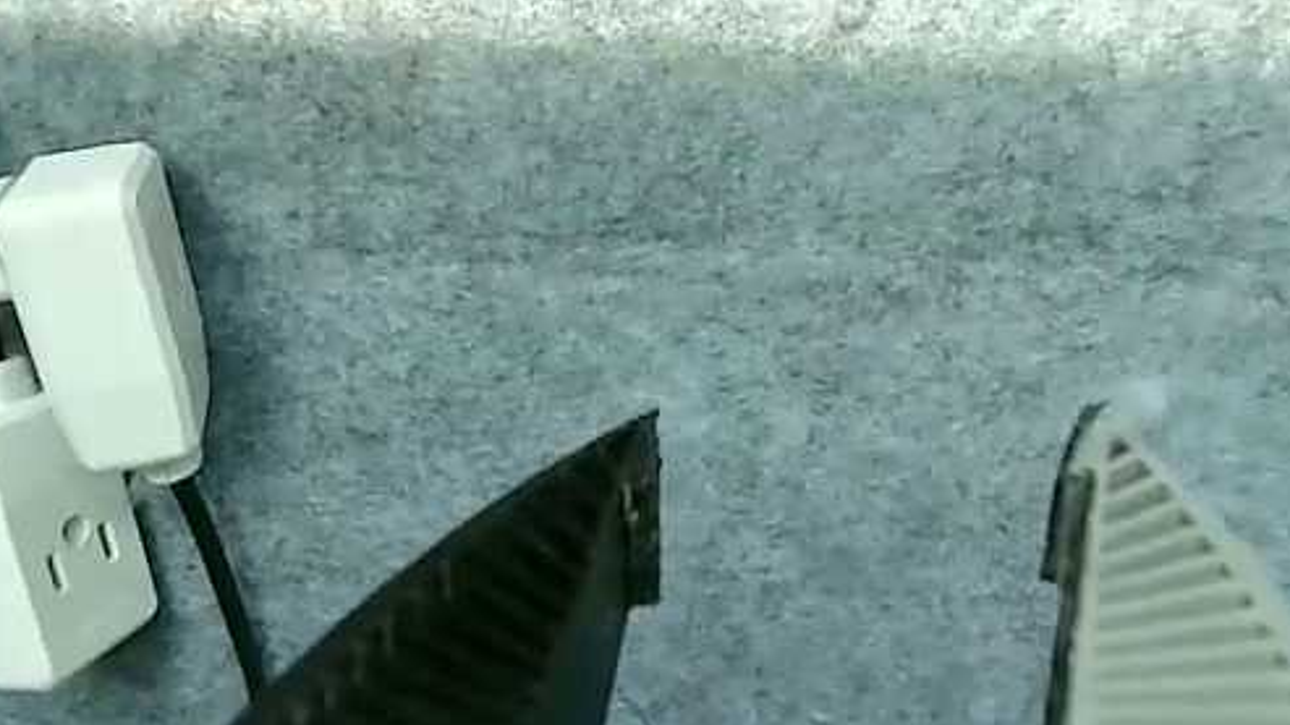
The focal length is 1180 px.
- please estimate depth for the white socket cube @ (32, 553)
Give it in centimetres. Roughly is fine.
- 20 cm
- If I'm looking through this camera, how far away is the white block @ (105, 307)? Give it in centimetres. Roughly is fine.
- 18 cm
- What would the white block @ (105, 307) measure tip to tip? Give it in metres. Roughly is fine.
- 0.05 m
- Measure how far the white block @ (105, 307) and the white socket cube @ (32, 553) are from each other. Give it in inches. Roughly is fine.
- 2 in
